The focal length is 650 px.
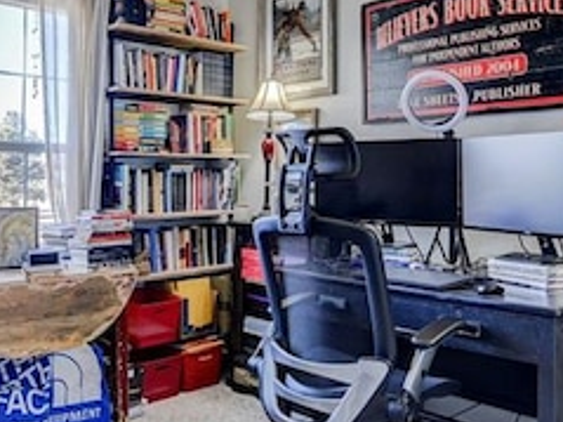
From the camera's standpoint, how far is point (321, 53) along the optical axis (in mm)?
3599

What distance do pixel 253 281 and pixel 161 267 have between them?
0.51m

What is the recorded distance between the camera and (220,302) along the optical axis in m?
3.82

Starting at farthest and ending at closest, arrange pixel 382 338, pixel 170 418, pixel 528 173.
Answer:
pixel 170 418, pixel 528 173, pixel 382 338

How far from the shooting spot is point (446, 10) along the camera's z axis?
3.07m

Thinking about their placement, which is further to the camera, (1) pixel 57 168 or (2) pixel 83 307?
(1) pixel 57 168

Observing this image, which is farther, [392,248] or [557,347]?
[392,248]

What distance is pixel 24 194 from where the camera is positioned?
3.12 m

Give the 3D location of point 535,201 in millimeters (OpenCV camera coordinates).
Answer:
(903, -34, 2556)

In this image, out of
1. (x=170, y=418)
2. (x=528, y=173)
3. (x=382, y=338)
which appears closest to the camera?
(x=382, y=338)

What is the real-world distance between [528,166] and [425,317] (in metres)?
0.71

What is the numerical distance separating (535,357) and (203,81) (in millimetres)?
2451

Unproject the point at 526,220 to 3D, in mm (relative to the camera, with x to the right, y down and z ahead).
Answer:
(880, 35, 2582)

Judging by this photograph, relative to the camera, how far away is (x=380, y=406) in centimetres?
198

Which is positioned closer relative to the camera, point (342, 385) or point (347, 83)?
point (342, 385)

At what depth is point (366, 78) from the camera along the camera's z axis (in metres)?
3.39

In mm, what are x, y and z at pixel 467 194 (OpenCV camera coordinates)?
(722, -66, 2770)

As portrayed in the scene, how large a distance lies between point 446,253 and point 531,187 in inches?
23.5

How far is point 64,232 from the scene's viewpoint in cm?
287

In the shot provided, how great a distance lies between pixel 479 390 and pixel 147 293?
1716mm

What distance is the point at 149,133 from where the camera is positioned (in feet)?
11.5

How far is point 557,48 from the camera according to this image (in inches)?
110

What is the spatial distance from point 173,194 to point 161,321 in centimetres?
71
